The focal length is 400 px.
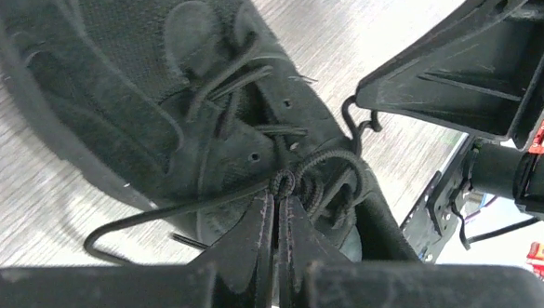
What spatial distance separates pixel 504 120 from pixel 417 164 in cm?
23.4

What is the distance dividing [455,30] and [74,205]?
203mm

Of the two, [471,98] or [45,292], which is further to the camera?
[471,98]

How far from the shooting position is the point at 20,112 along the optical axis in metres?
0.175

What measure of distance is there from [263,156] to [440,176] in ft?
1.209

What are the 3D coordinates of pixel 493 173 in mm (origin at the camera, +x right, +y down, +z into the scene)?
(263, 23, 470)

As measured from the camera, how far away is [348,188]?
17.7cm

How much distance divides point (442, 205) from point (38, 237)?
16.54 inches

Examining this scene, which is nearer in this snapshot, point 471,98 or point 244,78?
point 244,78

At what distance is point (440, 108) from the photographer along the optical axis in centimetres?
21.1

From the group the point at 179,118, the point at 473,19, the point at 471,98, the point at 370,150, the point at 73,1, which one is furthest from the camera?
the point at 370,150

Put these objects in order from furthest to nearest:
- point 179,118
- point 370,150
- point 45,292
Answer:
point 370,150, point 179,118, point 45,292

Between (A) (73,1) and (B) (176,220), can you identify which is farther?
(B) (176,220)

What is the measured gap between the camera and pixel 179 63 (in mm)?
148

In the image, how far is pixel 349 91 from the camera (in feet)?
1.068

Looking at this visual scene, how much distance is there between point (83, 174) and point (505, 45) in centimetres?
20.9

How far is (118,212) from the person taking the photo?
21.7cm

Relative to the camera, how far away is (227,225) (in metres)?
0.180

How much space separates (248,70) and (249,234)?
8.2 cm

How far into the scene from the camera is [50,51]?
0.137 metres

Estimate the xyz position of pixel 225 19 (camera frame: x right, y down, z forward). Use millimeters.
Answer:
(-18, -53, 156)

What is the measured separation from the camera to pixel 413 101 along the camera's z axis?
0.693 feet

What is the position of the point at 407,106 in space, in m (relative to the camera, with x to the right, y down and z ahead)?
(0.073, -0.025, 0.214)
